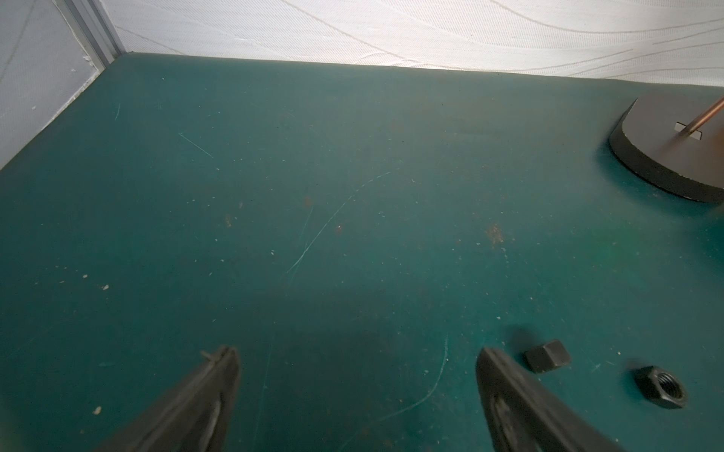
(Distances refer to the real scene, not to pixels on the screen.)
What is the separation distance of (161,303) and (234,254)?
0.048m

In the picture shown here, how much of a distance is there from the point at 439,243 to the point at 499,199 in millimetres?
81

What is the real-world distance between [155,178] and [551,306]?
0.319 metres

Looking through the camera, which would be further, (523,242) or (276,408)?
(523,242)

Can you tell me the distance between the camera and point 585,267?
19.6 centimetres

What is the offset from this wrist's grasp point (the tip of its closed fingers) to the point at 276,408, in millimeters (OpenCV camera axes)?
(-42, 41, 34)

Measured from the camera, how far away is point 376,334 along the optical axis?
0.510ft

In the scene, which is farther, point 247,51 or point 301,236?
point 247,51

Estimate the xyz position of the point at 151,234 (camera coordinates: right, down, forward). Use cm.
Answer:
(-14.8, 1.0, 18.1)

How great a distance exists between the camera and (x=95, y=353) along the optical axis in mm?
136

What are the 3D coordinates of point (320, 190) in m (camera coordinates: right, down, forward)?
(-0.033, -0.024, 0.221)

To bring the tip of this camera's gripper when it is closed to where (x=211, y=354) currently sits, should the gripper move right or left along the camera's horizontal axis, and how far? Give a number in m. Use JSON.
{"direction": "left", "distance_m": 0.081}

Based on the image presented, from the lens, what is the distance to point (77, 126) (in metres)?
0.241

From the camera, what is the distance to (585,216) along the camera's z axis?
227 millimetres

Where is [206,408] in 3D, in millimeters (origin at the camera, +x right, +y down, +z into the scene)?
(-46, 54, 77)

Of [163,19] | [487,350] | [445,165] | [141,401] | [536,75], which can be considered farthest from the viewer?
[536,75]

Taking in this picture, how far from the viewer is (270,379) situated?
13.7 centimetres

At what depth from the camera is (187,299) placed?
15.7 centimetres

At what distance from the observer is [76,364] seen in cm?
13.2

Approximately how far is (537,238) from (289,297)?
0.200 metres

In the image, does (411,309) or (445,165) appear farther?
(445,165)

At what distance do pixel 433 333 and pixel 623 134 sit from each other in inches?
12.40

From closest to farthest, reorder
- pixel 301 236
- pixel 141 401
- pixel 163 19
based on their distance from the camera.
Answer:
pixel 141 401
pixel 301 236
pixel 163 19

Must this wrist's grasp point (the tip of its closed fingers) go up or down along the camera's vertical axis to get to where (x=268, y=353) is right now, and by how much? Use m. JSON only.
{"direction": "down", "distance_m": 0.021}

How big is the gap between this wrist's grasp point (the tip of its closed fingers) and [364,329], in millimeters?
62

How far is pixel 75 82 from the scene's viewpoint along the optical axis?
0.291m

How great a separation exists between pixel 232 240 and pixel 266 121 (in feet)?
0.467
